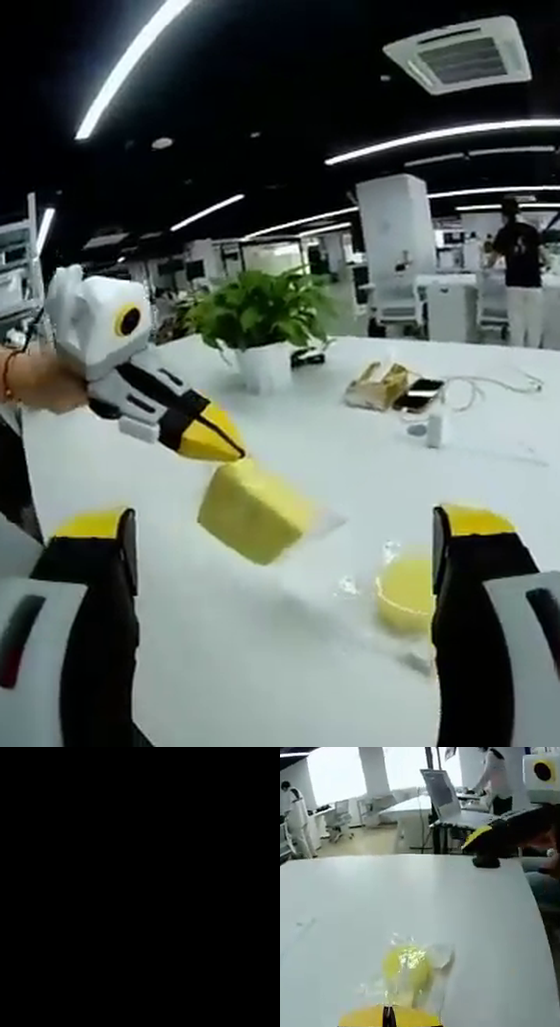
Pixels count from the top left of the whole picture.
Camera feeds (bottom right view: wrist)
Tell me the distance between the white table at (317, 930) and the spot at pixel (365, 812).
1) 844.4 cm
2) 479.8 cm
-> 2
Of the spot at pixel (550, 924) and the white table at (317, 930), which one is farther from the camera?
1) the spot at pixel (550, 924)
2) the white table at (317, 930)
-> 1
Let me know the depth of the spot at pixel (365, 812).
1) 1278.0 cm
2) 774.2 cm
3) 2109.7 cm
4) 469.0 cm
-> 4
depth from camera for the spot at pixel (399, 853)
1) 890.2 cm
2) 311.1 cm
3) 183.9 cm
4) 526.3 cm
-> 2
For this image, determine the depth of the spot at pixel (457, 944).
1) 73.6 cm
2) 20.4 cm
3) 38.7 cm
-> 3
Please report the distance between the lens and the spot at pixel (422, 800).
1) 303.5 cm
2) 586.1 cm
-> 1
